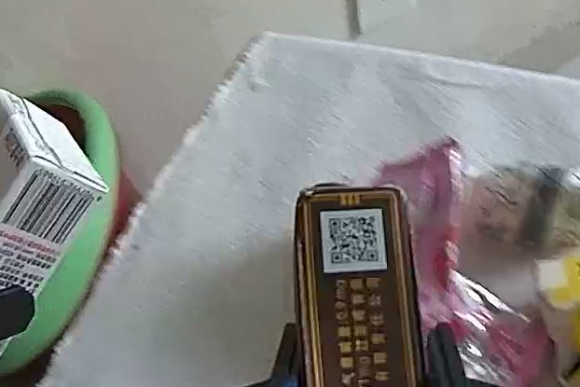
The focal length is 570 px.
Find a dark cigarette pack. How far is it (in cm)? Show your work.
Location: (364, 350)
Edge pixels: (302, 378), (426, 364)
Size in the image = √((426 - 302)² + (378 - 364)²) = 125 px
Physical size ≈ 2.3 cm
Depth = focal length · physical size / size in the image = 570 · 2.3 / 125 = 10.5 cm
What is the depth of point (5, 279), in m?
0.171
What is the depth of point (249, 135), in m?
0.401
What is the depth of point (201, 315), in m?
0.322
